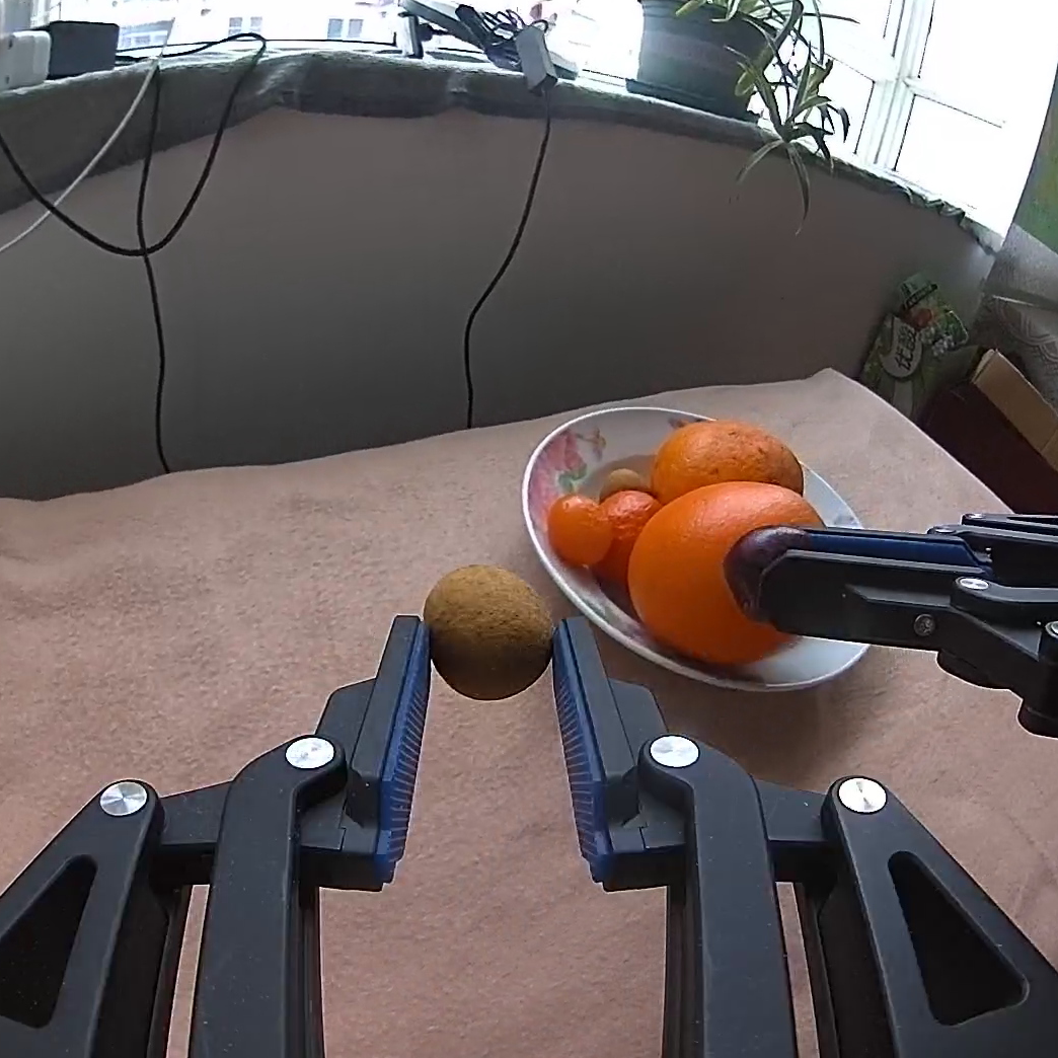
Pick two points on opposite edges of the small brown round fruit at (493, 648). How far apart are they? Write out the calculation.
Actual span ≈ 2.9 cm
Endpoints: (476, 565), (504, 697)
Apparent span = √((504 - 476)² + (697 - 565)²) = 135 px
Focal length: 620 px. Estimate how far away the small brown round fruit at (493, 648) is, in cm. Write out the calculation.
Distance from the camera = focal length · actual span / apparent span = 620 · 2.9 / 135 = 13.3 cm
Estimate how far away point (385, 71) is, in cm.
33.4
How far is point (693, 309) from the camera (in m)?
0.582
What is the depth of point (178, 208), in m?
0.318
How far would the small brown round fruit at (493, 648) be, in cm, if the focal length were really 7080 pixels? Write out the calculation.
Distance from the camera = focal length · actual span / apparent span = 7080 · 2.9 / 135 = 152.1 cm
